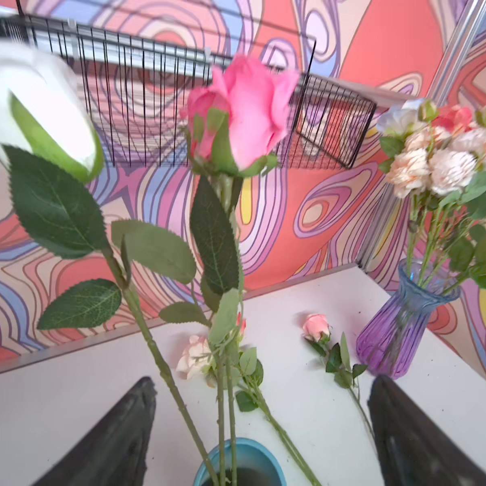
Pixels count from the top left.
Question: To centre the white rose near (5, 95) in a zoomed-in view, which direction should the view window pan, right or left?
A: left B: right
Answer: A

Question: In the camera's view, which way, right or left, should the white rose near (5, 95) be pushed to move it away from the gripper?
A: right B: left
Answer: B

